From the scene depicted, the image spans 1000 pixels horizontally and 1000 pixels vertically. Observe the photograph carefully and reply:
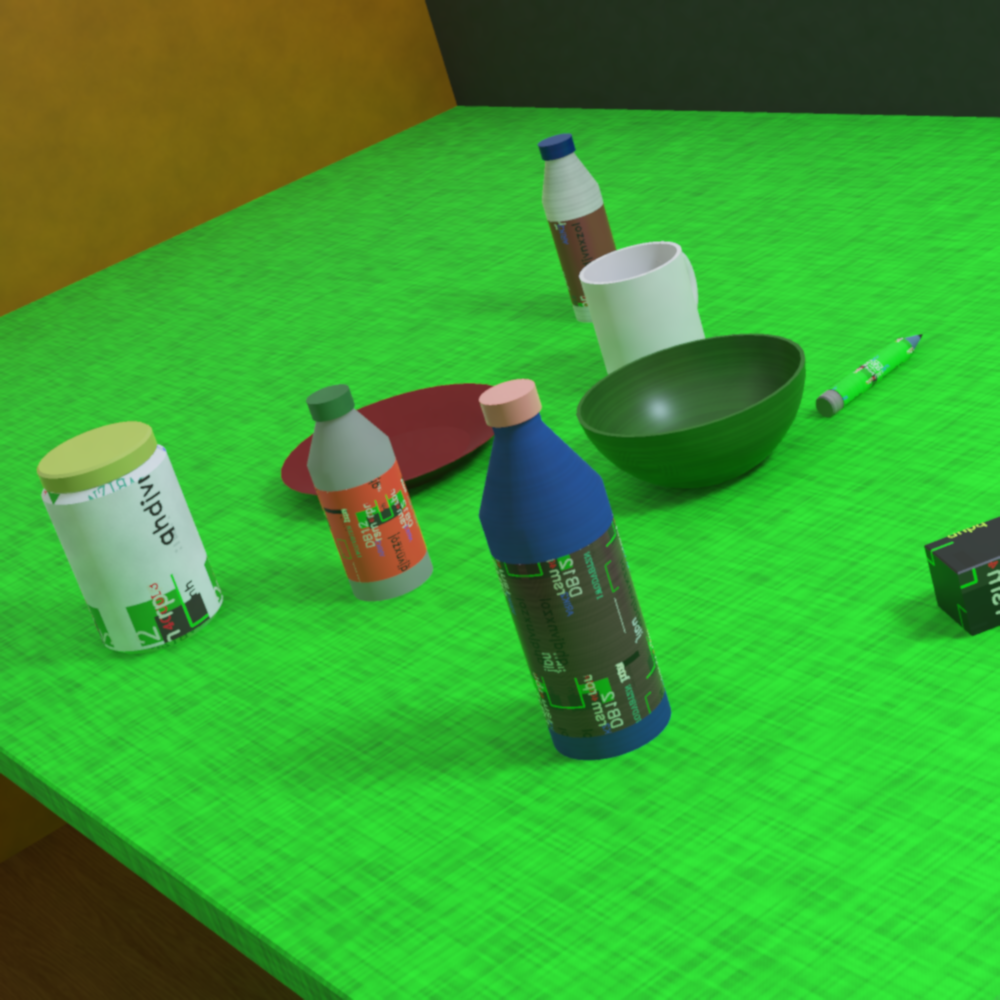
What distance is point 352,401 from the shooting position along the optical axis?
1332 millimetres

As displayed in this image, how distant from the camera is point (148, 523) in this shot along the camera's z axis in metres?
1.36

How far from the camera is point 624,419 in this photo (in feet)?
4.72

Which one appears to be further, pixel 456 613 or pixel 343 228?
pixel 343 228

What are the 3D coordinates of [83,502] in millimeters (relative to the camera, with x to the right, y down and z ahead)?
(-278, 2, 1345)

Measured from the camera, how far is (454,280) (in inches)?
78.00

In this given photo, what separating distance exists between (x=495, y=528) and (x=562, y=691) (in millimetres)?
100

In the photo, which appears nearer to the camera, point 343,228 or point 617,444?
point 617,444

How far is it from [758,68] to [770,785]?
51.82 inches

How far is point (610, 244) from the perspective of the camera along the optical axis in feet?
5.68

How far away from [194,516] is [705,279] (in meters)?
0.50

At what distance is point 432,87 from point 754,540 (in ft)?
5.00

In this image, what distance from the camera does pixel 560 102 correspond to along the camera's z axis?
250.5 cm

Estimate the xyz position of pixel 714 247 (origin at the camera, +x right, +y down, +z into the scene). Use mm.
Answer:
(195, -230, 1837)

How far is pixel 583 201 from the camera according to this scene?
170.6cm

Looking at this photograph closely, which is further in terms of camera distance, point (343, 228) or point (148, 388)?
point (343, 228)

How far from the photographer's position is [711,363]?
4.761 ft
